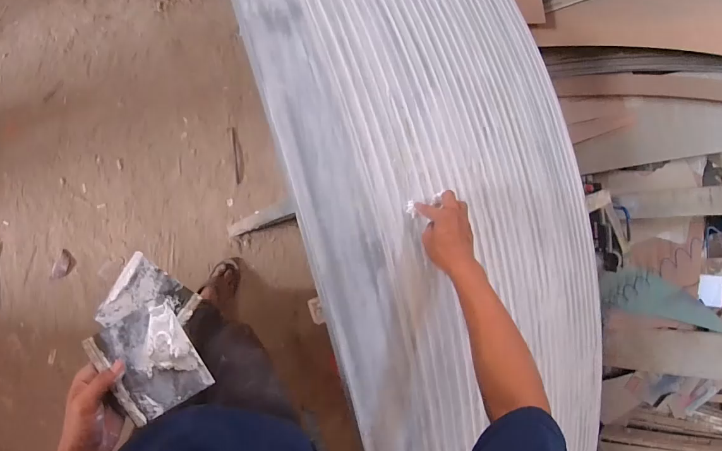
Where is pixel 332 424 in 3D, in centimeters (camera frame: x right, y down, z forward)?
(-9.0, 75.0, 134.0)

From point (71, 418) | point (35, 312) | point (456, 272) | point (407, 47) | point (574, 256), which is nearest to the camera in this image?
point (71, 418)

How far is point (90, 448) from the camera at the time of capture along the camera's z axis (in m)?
0.27

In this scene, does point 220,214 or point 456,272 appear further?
point 220,214

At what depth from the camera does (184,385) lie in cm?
34.8

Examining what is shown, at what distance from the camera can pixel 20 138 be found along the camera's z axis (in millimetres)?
977

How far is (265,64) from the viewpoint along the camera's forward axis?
59.2 centimetres

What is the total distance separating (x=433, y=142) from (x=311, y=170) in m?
0.24

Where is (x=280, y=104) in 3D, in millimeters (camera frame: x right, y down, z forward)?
(-122, -197, 595)

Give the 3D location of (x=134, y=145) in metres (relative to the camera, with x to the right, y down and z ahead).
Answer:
(-0.754, -0.300, 1.148)

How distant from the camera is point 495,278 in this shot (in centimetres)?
72.7

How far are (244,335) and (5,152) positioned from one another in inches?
45.77

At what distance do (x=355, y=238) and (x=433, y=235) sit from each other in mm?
124

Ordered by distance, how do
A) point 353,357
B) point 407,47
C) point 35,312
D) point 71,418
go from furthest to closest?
point 35,312, point 407,47, point 353,357, point 71,418

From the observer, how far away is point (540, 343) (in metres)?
0.78

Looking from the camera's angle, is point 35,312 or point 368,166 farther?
point 35,312

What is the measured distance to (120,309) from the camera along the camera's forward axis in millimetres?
338

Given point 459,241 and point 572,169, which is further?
point 572,169

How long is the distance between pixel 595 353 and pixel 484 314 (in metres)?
0.65

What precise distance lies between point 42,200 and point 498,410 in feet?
4.68

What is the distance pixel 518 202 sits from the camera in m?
0.77

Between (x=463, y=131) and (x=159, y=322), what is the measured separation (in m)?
0.63

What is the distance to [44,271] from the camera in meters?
0.98
